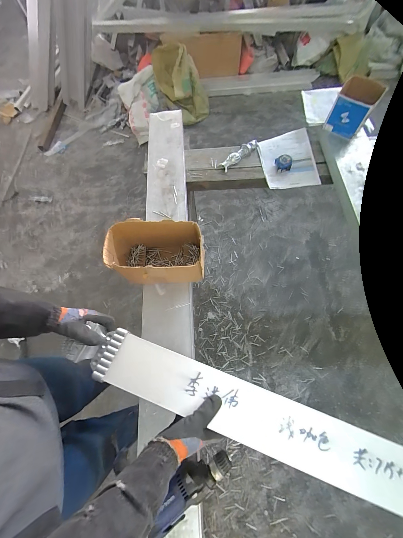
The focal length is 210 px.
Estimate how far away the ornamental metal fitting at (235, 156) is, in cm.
90.4
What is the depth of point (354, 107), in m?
0.754
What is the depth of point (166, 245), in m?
0.545
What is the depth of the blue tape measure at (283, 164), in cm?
86.0
